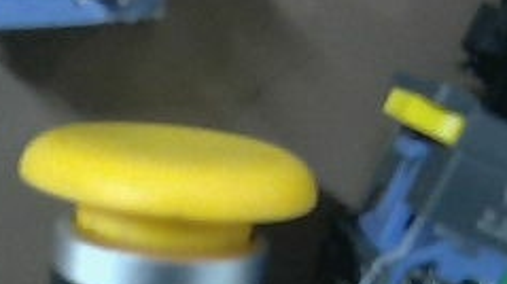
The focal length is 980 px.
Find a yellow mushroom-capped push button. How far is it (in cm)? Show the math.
Pixel: (153, 187)
Edge pixels: (23, 177), (312, 203)
Apparent size = sqrt((312 - 23)^2 + (203 - 177)^2) = 290 px
Real size ≈ 3.6 cm
Distance from the camera = focal length * real size / apparent size = 980 * 3.6 / 290 = 12.2 cm
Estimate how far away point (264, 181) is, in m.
0.118
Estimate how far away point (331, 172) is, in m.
0.150
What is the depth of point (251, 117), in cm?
14.9
